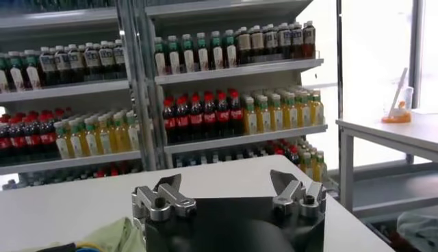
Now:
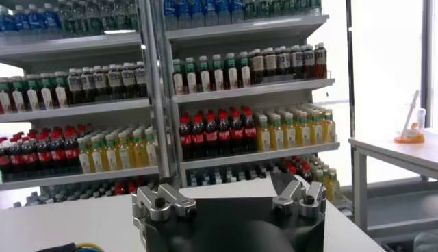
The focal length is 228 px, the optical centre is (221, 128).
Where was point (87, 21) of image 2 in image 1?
out of view
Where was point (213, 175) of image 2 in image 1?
[199, 159]
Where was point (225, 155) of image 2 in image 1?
[211, 138]
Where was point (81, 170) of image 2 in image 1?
[59, 156]
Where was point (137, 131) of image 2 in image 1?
[119, 115]
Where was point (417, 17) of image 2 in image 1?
out of view
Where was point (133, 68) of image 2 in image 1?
[112, 47]
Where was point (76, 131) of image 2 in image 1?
[53, 115]
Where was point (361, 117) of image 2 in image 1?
[349, 100]
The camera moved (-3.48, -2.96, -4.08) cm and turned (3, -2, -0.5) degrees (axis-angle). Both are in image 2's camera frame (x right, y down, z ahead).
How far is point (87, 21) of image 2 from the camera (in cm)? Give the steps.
Same point in image 1: out of view, so can't triangulate
Estimated depth ≈ 119.2 cm
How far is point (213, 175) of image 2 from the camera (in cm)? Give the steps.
Same point in image 1: (199, 159)
Lens distortion: small
Without the rotation = (199, 159) rotated by (-3, 2, 0.5) degrees = (207, 171)
Parallax in x = 207 - 213 = -6 px, too small to triangulate
Estimated depth ≈ 139.1 cm
